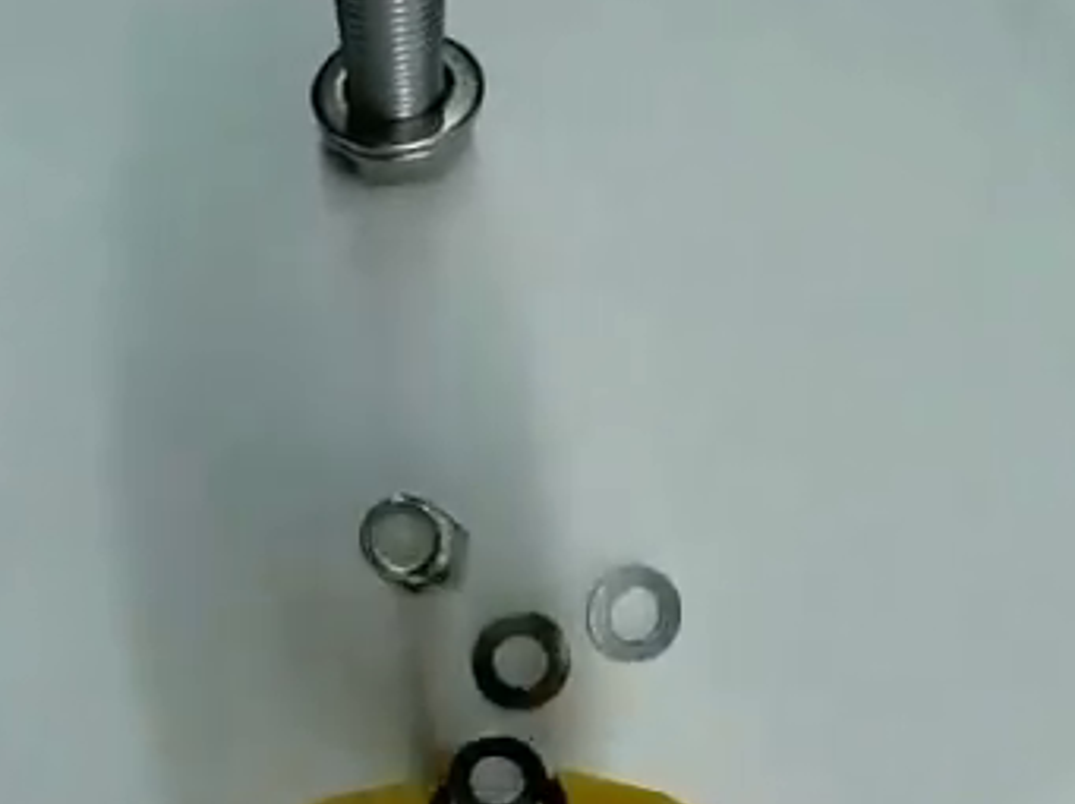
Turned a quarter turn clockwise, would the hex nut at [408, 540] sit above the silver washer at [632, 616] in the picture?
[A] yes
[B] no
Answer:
[A] yes
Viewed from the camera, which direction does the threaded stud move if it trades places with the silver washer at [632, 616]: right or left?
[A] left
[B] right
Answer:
[B] right
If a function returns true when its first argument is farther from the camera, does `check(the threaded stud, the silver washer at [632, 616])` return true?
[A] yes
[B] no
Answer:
[B] no
